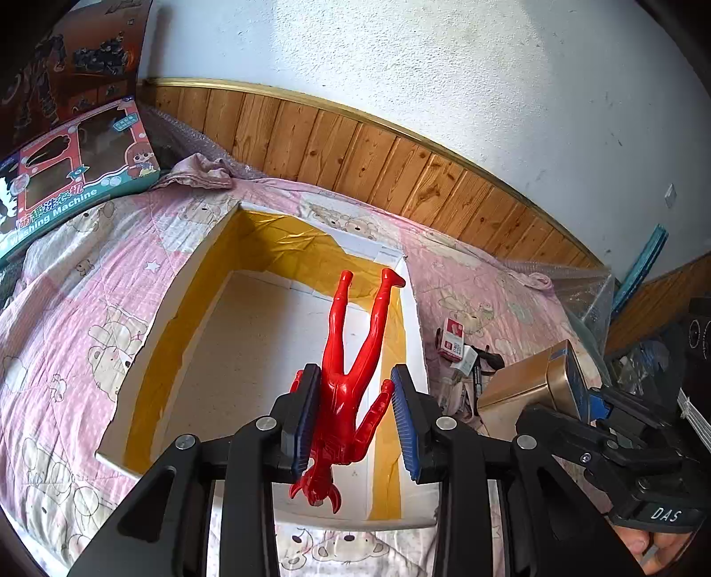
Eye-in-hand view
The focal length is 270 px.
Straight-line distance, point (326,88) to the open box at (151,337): 581 millimetres.
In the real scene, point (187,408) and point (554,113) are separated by 923 millimetres, point to point.
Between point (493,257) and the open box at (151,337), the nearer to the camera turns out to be the open box at (151,337).
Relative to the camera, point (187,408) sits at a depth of 231 millimetres.
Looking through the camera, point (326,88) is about 462 millimetres away.
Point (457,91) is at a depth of 446 millimetres.
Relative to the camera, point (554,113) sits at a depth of 427 millimetres.
